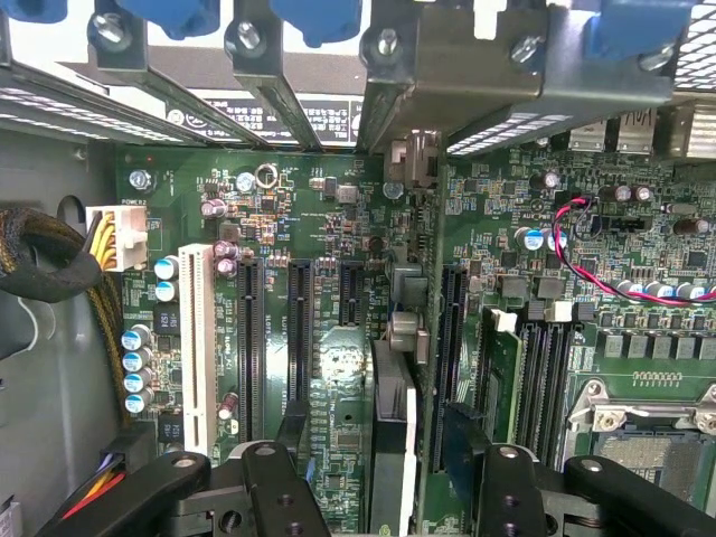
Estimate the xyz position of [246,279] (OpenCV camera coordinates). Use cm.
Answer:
(-4.4, 0.2, 17.7)

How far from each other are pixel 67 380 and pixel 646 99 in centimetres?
18.9

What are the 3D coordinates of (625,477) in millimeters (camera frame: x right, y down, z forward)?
(57, 43, 93)

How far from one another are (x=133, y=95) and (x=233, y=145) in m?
0.043

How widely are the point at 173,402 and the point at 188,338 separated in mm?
36

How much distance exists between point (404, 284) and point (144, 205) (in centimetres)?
11.0

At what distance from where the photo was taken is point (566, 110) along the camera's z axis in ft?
0.252

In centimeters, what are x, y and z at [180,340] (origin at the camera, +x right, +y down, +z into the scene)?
(-7.4, 2.8, 18.4)

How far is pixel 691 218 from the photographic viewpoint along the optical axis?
174 millimetres

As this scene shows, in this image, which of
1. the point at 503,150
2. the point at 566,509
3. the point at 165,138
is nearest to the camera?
the point at 566,509

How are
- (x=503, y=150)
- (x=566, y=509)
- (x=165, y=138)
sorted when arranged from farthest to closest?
(x=503, y=150) > (x=165, y=138) > (x=566, y=509)

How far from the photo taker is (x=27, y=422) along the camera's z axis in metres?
0.141

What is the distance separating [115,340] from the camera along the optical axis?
0.590 feet

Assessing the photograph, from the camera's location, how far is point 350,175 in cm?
17.5

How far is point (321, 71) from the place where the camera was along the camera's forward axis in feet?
0.561

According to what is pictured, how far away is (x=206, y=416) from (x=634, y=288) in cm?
18.4

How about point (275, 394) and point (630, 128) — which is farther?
point (275, 394)

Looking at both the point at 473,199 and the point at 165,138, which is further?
the point at 473,199

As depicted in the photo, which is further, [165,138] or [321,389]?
[321,389]

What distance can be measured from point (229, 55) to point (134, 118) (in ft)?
0.206

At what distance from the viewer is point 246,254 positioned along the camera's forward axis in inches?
7.03

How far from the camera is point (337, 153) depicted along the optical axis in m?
0.175

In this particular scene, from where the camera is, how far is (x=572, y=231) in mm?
180
